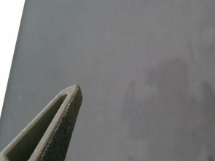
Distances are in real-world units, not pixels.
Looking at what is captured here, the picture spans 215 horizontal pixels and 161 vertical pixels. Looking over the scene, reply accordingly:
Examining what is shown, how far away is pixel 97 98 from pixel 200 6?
0.708 ft

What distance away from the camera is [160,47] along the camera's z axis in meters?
0.35

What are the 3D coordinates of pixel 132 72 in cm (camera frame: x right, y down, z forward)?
(3.9, -1.2, 34.9)

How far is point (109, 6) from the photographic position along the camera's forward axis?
406 millimetres

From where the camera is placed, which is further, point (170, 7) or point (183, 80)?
point (170, 7)

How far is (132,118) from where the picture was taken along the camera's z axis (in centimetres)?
32.2

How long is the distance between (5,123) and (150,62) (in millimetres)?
228

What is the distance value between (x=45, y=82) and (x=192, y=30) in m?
0.23

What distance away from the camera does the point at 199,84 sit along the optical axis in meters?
0.32

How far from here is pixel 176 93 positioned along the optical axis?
0.32 m

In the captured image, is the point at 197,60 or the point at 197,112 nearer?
the point at 197,112

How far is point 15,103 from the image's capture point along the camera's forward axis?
1.237ft

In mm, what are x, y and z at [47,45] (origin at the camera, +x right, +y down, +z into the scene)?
(-92, -54, 404)

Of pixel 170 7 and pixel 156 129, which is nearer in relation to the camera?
pixel 156 129

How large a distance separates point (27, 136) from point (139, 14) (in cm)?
33.1

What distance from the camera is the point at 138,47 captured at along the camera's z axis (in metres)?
0.36

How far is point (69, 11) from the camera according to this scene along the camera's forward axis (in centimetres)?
42.1
